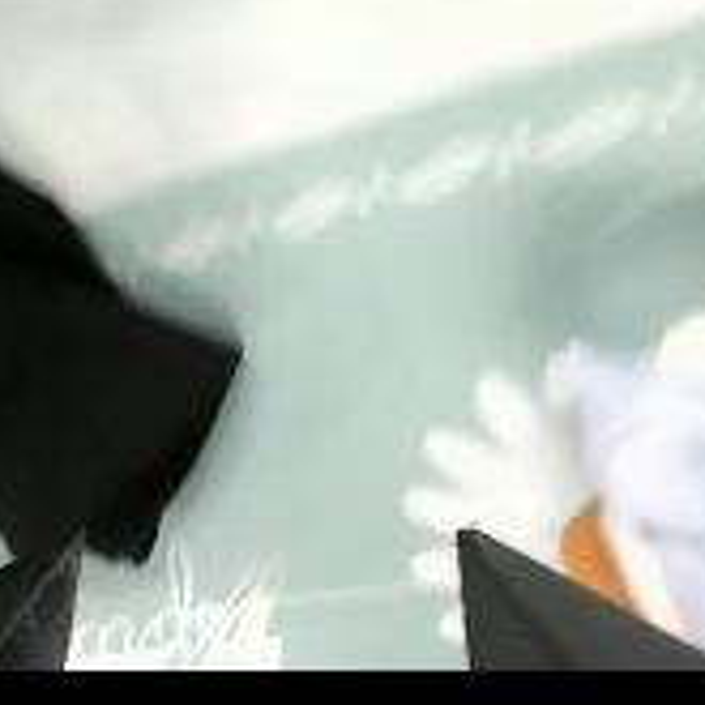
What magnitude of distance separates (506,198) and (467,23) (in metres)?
0.044

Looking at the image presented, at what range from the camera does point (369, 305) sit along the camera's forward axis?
10.80 inches

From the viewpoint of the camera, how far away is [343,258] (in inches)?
10.72

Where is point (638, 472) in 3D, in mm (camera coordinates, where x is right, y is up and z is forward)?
(71, -30, 252)

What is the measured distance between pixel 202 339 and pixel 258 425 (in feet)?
0.103

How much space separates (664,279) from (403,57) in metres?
0.085

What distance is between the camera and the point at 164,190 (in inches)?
11.02

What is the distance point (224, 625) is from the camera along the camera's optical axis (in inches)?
12.81

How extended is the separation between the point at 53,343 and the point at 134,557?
7.8cm

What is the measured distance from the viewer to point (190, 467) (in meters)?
0.308

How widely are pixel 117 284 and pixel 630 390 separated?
15.0 centimetres

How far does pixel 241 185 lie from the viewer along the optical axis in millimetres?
273

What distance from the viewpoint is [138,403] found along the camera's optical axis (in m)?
0.302

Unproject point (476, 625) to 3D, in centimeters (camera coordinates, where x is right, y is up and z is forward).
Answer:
(2.3, -5.1, 18.6)

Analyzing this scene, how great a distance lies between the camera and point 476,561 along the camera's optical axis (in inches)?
7.25

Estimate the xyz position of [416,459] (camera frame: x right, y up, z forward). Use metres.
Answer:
(0.018, -0.031, 0.284)

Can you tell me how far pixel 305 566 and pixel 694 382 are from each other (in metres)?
0.130

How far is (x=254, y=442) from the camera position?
0.983 feet
